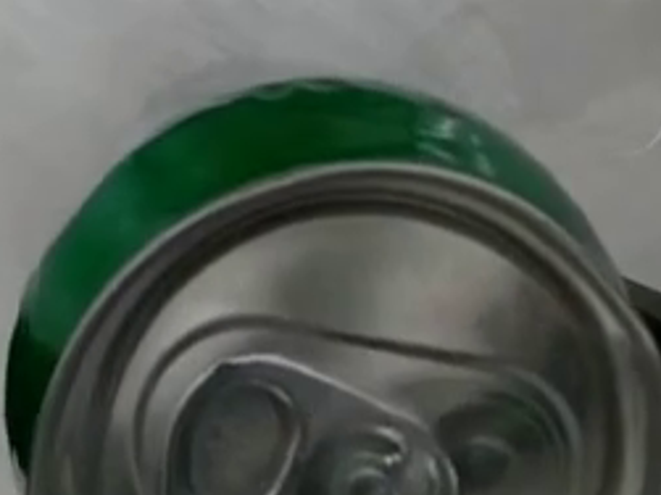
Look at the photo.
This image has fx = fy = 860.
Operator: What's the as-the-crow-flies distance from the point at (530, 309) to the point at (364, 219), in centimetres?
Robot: approximately 1.8 centimetres
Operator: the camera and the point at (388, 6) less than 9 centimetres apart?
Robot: no
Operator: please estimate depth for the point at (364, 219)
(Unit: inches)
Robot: approximately 3.1 inches
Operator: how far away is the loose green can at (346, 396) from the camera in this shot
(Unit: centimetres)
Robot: approximately 8.2 centimetres
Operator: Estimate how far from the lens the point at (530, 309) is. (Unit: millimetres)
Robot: approximately 83 millimetres
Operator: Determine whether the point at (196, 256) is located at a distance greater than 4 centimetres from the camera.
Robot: yes
